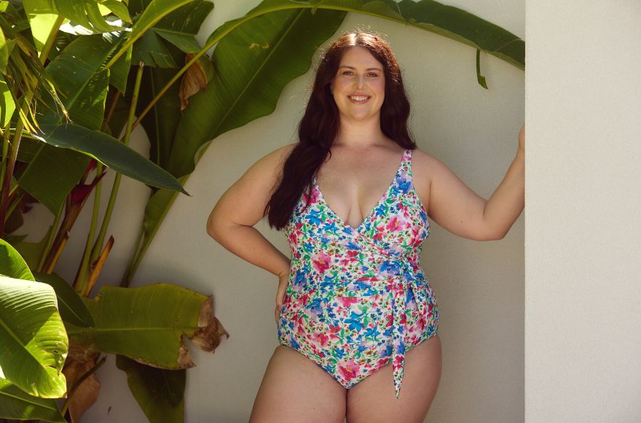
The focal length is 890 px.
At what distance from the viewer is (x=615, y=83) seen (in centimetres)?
203

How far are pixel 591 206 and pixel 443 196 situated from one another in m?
1.01

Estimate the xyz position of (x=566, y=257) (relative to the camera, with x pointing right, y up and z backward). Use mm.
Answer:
(575, -107, -2074)

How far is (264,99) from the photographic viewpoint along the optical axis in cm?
388

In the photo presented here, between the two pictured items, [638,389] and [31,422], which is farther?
[31,422]

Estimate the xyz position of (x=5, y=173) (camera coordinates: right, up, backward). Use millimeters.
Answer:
(-1202, 143, -3381)

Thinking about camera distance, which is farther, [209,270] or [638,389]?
[209,270]

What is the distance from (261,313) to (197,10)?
4.66 ft

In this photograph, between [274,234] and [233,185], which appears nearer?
[233,185]

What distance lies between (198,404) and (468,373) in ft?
4.46

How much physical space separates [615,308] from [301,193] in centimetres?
124

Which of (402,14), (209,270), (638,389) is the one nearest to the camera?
(638,389)

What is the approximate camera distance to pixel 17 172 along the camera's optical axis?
3.84 metres

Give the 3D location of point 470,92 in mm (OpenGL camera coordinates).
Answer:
(627, 493, -3693)

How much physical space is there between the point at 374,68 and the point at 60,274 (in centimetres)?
212

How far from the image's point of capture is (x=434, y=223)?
3805 mm

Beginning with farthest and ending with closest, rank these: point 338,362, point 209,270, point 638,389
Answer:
point 209,270 → point 338,362 → point 638,389

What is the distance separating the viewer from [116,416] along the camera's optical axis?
4418 millimetres

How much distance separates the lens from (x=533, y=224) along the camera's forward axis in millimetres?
2105

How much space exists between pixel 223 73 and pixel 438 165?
4.15 ft

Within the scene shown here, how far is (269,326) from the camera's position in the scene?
163 inches

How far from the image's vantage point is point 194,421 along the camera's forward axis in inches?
169

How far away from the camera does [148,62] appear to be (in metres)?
3.68
